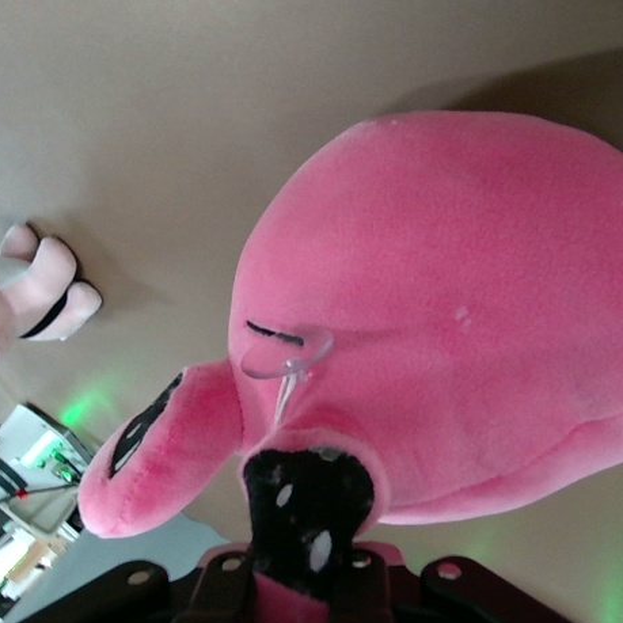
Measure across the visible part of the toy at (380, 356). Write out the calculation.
Real size ≈ 12.9 cm
Edges: (240, 259), (565, 484)
Size in the image = √((565 − 240)² + (484 − 259)²) = 395 px
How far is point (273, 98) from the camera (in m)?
0.277
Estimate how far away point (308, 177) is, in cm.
17.7
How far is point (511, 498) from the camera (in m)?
0.157
